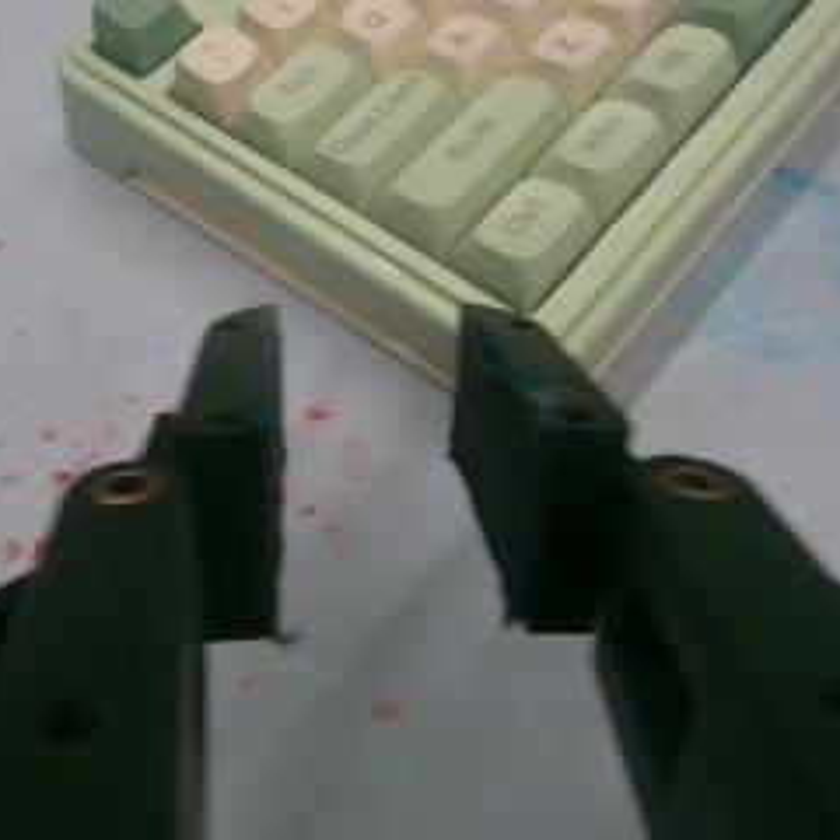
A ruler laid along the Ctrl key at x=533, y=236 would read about 2 centimetres.
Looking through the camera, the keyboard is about 14 centimetres away.
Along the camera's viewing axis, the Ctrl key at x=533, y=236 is 13 centimetres out.
